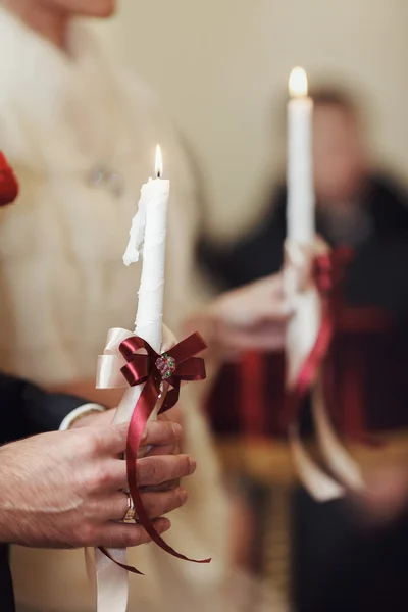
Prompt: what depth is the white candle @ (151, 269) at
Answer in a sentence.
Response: The white candle @ (151, 269) sits 71.9 cm from the camera.

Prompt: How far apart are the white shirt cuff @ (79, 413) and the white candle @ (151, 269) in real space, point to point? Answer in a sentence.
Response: The segment joining the white shirt cuff @ (79, 413) and the white candle @ (151, 269) has a length of 16.5 cm.

